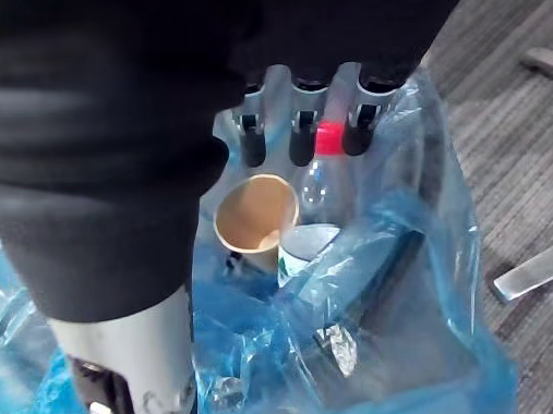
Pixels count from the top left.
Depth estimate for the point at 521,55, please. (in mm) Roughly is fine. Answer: 461 mm
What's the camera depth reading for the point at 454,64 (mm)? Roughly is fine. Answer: 487 mm
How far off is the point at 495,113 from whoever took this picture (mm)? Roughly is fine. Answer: 423 mm
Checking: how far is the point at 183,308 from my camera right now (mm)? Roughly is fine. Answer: 66 mm
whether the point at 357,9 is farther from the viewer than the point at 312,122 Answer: nope
